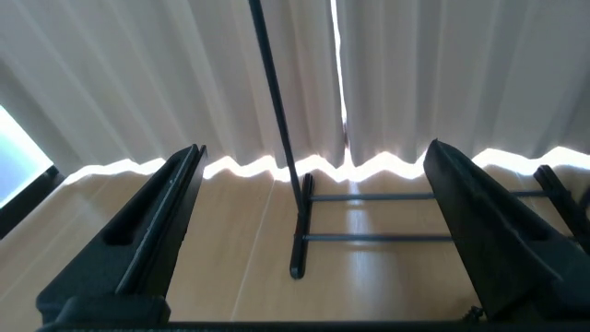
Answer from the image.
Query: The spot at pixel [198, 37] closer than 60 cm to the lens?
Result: No
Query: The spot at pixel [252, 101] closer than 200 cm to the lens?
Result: Yes
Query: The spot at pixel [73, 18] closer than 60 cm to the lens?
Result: No
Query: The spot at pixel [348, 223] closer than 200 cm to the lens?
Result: Yes
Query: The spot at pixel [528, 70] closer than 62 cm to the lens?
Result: No
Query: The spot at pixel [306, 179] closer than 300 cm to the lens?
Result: Yes
